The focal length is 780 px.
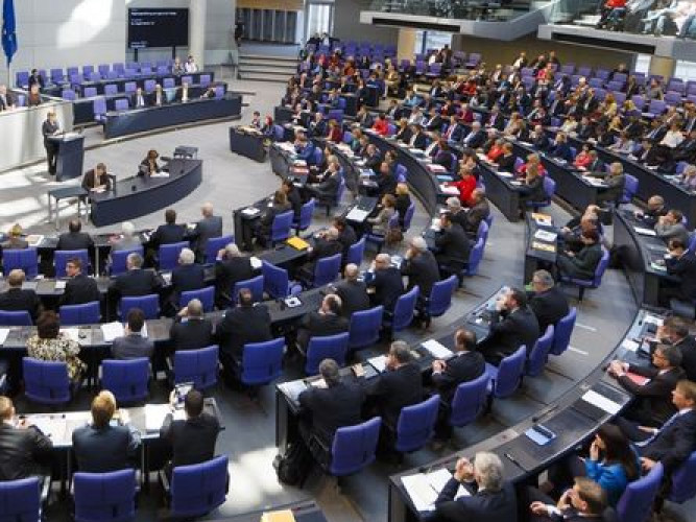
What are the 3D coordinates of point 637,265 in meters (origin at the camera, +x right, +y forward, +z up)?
(4.35, 11.95, -0.07)

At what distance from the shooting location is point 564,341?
9.51 metres

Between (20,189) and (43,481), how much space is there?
1156 centimetres

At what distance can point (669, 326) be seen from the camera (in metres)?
7.80

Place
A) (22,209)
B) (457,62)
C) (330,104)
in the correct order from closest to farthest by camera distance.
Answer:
(22,209), (330,104), (457,62)

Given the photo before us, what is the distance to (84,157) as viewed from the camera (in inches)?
750

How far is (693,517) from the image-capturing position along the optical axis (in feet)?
23.4

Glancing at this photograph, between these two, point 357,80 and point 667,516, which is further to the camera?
point 357,80

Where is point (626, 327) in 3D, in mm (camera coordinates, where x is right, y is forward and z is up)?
(3903, 11127, -928)

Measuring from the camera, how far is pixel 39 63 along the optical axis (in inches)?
962

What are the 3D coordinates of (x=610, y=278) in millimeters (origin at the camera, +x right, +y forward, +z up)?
(4295, 12961, -280)

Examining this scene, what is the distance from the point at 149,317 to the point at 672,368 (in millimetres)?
5927

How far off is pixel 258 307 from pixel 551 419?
3.43 m

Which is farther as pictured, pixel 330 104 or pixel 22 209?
pixel 330 104

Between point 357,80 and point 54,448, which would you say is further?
point 357,80

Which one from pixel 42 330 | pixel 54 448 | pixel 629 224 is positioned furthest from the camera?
pixel 629 224

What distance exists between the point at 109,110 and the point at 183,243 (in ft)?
40.3

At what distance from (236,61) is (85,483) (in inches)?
1167

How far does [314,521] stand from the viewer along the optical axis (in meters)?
5.38

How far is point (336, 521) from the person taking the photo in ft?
22.8

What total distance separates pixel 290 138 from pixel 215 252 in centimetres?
893

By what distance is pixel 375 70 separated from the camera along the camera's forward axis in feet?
89.8

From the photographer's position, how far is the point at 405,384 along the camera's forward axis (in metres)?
7.36
